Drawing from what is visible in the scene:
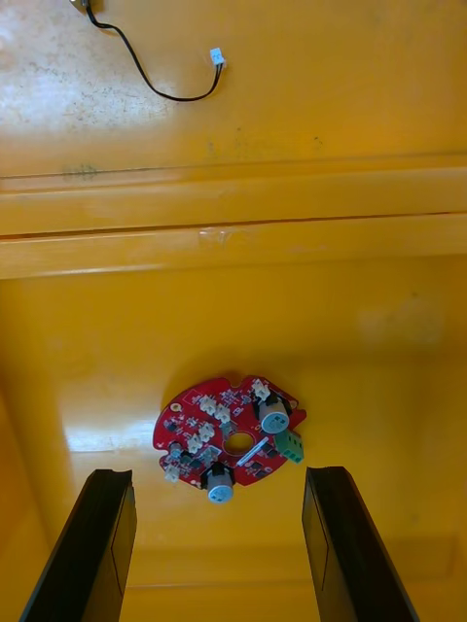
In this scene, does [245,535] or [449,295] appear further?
[245,535]

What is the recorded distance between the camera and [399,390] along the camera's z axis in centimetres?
23.4

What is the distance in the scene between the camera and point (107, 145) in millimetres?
187

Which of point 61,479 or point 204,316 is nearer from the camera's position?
point 204,316

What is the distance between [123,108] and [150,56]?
0.085ft

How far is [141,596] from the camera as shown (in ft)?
0.978

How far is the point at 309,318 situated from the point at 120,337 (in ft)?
0.361

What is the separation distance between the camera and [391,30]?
170 millimetres

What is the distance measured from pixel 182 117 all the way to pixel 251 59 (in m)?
0.041

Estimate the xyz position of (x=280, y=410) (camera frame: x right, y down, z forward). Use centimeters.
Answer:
(3.1, 6.0, 21.1)

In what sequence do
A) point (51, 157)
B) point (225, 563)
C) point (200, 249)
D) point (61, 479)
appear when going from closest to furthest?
point (200, 249), point (51, 157), point (61, 479), point (225, 563)

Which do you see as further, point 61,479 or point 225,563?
point 225,563

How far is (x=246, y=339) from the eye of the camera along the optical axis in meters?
0.222

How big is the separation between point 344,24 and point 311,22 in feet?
0.049

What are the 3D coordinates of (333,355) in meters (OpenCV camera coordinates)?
(0.064, 0.032, 0.225)

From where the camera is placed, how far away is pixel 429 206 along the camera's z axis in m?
0.133

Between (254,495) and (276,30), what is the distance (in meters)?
0.273

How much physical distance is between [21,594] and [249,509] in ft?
0.534

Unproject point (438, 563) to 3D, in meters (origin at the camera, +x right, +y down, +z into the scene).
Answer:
(0.163, 0.199, 0.287)

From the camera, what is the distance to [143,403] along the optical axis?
238 millimetres

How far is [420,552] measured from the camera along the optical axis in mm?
283

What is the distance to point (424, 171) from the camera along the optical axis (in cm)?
12.9

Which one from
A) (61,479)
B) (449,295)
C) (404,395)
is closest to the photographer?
(449,295)
